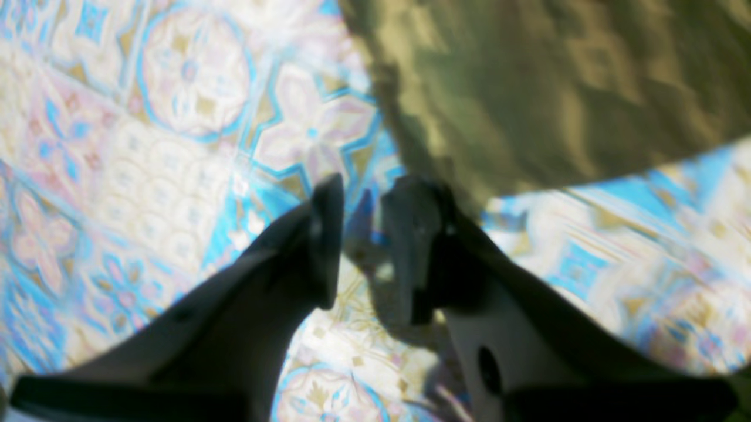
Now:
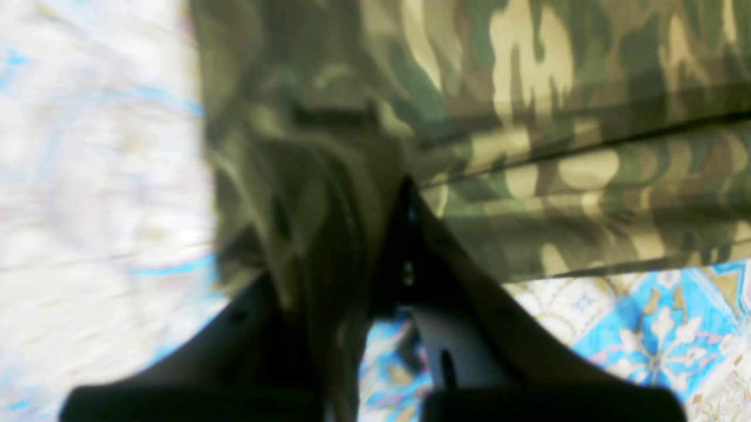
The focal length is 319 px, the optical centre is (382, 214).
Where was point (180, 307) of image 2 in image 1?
[222, 161]
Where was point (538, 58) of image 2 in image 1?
out of view
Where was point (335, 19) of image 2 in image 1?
out of view
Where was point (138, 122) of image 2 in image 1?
[180, 27]
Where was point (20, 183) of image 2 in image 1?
[119, 92]
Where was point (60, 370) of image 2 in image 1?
[152, 235]
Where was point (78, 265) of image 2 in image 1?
[156, 143]
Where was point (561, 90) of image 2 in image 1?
out of view
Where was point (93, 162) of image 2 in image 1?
[158, 63]
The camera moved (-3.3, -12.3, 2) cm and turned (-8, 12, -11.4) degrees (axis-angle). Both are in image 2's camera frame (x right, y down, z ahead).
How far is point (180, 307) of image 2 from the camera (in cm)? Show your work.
Match in image 1: (222, 161)
Lens distortion: small
Corrected for the turn = (222, 161) rotated by (8, -12, 11.4) degrees = (139, 58)
Shift in y = 58 - 307 = -249 px
Pixels from centre = 58 - 214 = -156 px
Depth = (focal length · move down - pixels from centre · move ahead) / shift = (319 · (-12.3) - (-156) · 2) / (-249) = (-3923.7 - (-312)) / (-249) = -3611.7 / (-249) = 14.5 cm
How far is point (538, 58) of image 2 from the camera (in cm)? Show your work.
Match in image 1: out of view, so can't triangulate
Depth by eye ≈ 11.6 cm
